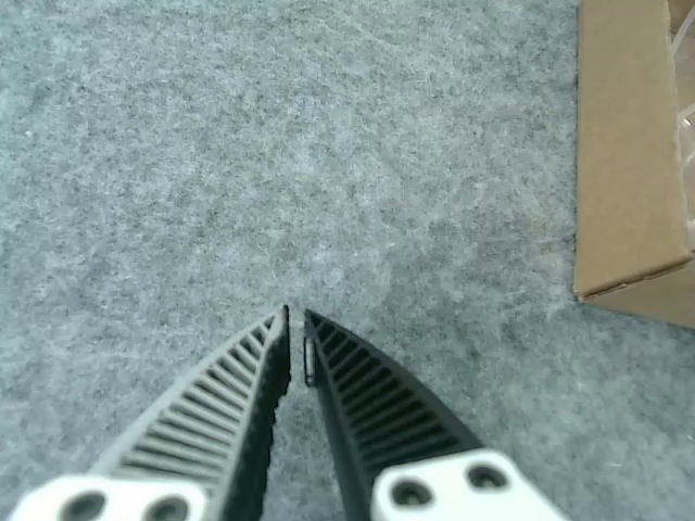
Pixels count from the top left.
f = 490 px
What's the distance between the surface at x=78, y=315 and the surface at x=417, y=321? Answer: About 4.4 inches.
What's the distance between the surface at x=491, y=435 and the surface at x=599, y=155? Answer: About 4.6 inches.
What's the distance between the surface at x=277, y=153 and the surface at x=268, y=303? Answer: About 2.3 inches.
Report the depth value at the surface at x=491, y=435. Answer: About 6.5 inches.
